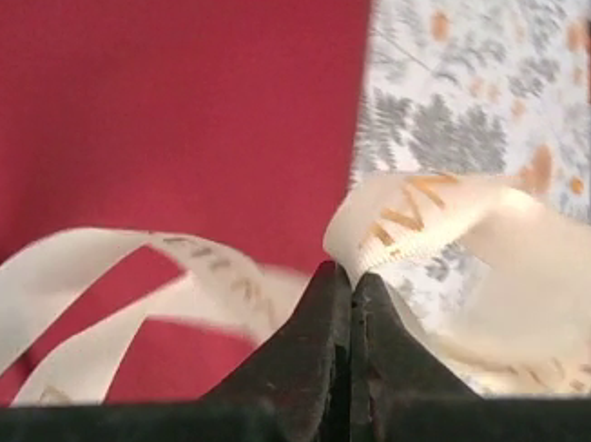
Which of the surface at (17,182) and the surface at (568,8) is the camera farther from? For the surface at (17,182) versus the surface at (568,8), the deeper object is the surface at (568,8).
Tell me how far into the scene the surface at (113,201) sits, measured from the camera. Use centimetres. The surface at (113,201) appears at a camera distance of 25.7 centimeters.
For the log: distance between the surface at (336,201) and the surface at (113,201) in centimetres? The direct distance between the surface at (336,201) and the surface at (113,201) works out to 14.5 centimeters.
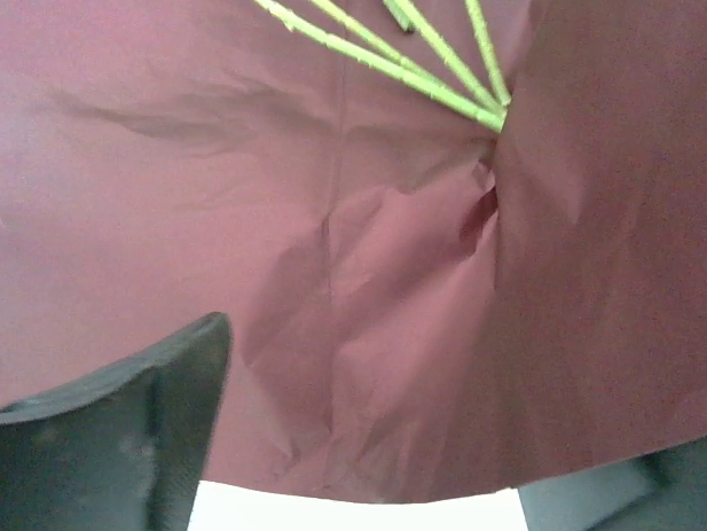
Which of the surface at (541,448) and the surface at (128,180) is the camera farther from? For the surface at (541,448) versus the surface at (128,180), the deeper object is the surface at (128,180).
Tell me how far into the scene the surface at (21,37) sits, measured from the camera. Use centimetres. The surface at (21,37) appears at a camera distance of 23.8 centimeters.
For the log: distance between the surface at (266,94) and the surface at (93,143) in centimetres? The direct distance between the surface at (266,94) and the surface at (93,143) works out to 9.6 centimeters.
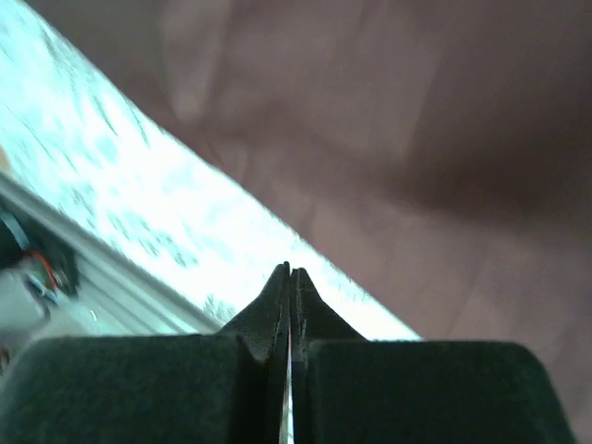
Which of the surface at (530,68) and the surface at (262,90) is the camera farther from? For the surface at (530,68) versus the surface at (262,90), the deeper object is the surface at (262,90).
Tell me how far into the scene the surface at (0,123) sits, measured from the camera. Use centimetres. The surface at (0,123) appears at a camera distance of 36.2 centimeters.
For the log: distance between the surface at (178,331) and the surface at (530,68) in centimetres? The direct distance between the surface at (178,331) and the surface at (530,68) works out to 30.9 centimeters.
